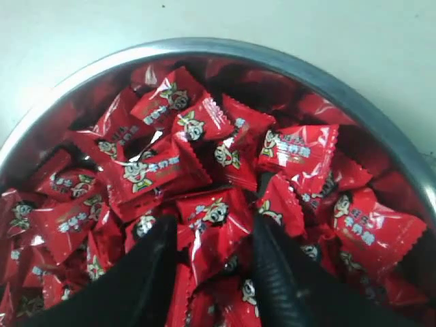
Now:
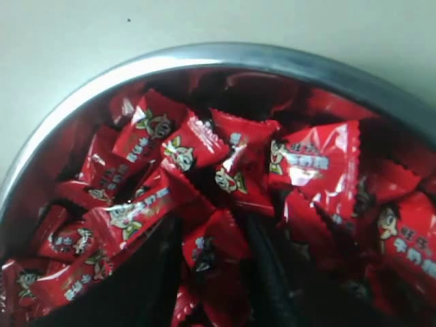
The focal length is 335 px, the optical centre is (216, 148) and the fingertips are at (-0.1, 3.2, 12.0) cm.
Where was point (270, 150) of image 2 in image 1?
[264, 138]
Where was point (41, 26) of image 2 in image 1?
out of view
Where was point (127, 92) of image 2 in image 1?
[153, 66]
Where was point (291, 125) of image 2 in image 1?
[282, 123]
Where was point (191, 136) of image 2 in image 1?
[203, 113]
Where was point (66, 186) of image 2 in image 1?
[80, 134]
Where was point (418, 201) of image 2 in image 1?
[367, 193]
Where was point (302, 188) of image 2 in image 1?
[286, 169]
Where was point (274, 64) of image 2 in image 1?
[290, 69]
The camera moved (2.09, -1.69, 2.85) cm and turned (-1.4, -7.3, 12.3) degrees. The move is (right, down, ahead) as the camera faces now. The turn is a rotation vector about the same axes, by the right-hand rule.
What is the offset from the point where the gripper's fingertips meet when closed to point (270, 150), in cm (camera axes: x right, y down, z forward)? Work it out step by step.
In image 1: (264, 138)
Lens distortion: small
With the camera's turn undone = (264, 138) rotated by (1.4, 7.3, -12.3) degrees = (304, 115)
Shift in y = 115 − 150 = -35 px
Pixels from centre = 115 − 148 = -33 px
Depth = (focal length × move down − pixels from centre × move ahead) / shift = (335 × (-1.69) − (-33) × 2.85) / (-35) = (-566.15 − (-94.05)) / (-35) = -472.1 / (-35) = 13.5 cm
Right of the camera = (x − centre x) × depth / focal length = (270 − 216) × 13.5 / 335 = 2.2 cm
Down from the camera = (y − centre y) × depth / focal length = (150 − 148) × 13.5 / 335 = 0.1 cm
Offset = (right, down, depth) − fingertips = (2.2, 0.1, 13.5) − (-0.1, 3.2, 12.0) = (2.3, -3.1, 1.5) cm
Between the fingers? no
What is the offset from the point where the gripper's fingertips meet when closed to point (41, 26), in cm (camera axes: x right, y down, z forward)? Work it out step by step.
In image 1: out of view, so can't triangulate
Depth ≈ 20.6 cm
Right of the camera ≈ -10.6 cm
Down from the camera ≈ -7.4 cm
Offset = (right, down, depth) − fingertips = (-10.6, -7.4, 20.6) − (-0.1, 3.2, 12.0) = (-10.5, -10.6, 8.6) cm
Between the fingers? no
